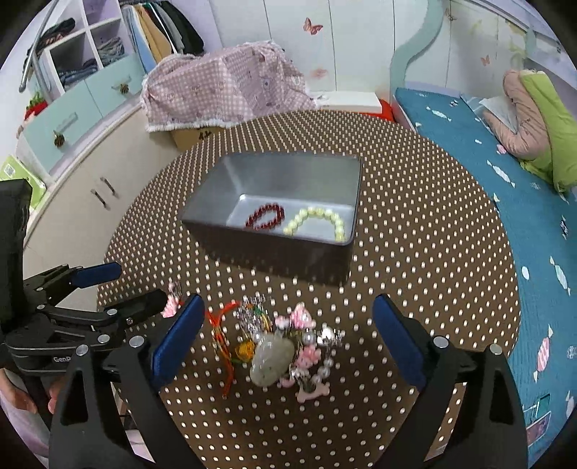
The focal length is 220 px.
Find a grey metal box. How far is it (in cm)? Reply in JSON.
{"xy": [274, 249], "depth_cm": 16.5}
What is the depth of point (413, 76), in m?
1.022
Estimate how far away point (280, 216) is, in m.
0.239
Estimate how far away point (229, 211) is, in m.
0.250
